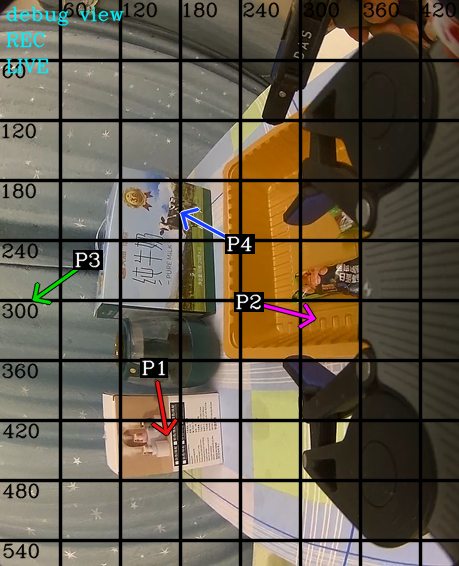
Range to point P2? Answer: ~289 mm
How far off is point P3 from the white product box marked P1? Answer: ~362 mm
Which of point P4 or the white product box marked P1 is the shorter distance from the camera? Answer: The white product box marked P1
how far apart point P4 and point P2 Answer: ~328 mm
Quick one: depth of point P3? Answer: ~432 mm
